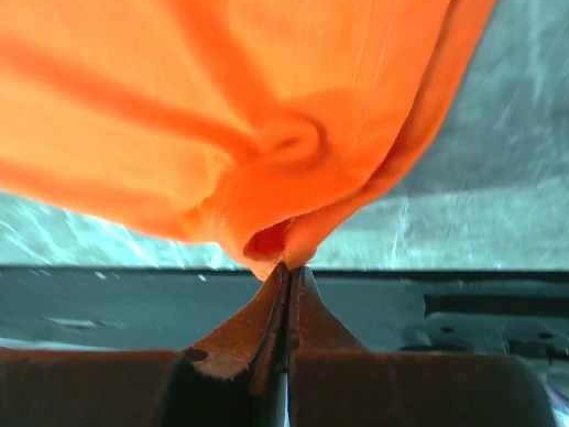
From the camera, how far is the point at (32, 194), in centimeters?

20.7 centimeters

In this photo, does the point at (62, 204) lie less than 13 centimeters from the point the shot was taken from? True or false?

false

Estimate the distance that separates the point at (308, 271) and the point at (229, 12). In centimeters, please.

7.8 centimeters

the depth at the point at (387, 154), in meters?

0.131 meters

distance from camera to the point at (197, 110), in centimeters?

14.3 centimeters

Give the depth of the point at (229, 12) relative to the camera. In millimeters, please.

115 millimeters

